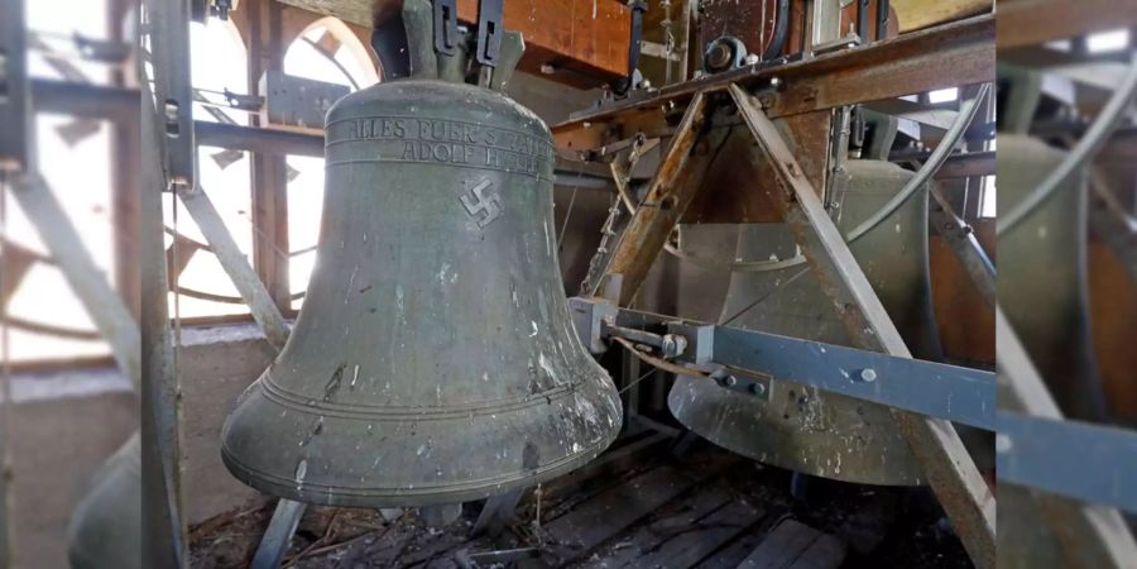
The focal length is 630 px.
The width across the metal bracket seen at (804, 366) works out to 0.08 metres.
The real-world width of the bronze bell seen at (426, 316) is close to 0.71 metres.
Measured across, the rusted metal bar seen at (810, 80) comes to 0.11 metres.
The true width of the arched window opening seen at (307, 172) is 0.45 metres.
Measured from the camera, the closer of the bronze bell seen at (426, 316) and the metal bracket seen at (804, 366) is the bronze bell.
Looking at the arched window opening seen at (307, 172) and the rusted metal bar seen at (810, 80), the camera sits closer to the rusted metal bar.
